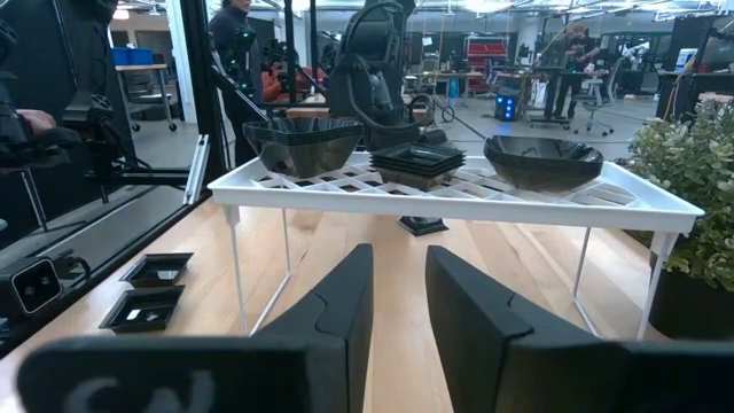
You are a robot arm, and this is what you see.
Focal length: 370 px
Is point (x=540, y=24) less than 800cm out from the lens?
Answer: Yes
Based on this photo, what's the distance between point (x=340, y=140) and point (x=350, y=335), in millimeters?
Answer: It comes to 290mm.
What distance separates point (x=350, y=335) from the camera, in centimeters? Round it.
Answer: It's roughly 6cm from the lens.
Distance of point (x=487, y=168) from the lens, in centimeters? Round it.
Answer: 36cm.
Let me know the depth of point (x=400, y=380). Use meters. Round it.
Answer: That's 0.30m.
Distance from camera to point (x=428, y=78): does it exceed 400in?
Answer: No
